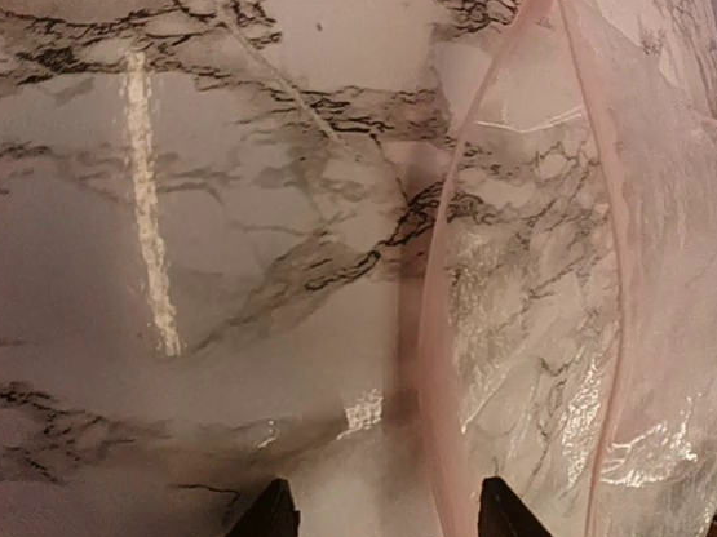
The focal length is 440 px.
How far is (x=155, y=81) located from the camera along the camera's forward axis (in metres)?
0.074

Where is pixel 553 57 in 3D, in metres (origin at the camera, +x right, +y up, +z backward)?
(0.076, 0.084, -0.147)

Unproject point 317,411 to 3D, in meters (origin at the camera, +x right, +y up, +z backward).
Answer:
(-0.010, -0.034, -0.100)

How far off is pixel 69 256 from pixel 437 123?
0.095 metres

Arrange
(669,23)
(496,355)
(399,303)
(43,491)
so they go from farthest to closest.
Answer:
(669,23), (496,355), (399,303), (43,491)

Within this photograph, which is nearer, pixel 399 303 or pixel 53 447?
pixel 53 447

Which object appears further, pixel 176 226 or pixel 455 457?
pixel 455 457

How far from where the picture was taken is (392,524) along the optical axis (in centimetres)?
11.8

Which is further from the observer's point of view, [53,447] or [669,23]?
[669,23]

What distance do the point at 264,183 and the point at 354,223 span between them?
24 millimetres

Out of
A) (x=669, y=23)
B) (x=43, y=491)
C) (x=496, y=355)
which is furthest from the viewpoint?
(x=669, y=23)

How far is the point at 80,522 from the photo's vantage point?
69 mm

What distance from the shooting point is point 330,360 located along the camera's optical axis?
0.333 feet

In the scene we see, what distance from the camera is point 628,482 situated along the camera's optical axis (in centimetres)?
22.1

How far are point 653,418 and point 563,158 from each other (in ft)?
0.631

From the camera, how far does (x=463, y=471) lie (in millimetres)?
134

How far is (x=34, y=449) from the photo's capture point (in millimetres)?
64

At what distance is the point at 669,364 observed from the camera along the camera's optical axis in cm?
23.0

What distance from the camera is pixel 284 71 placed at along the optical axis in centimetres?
8.9

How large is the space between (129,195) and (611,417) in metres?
0.243

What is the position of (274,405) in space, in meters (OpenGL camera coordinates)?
(-0.019, -0.031, -0.094)

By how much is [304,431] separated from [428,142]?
8.1 cm
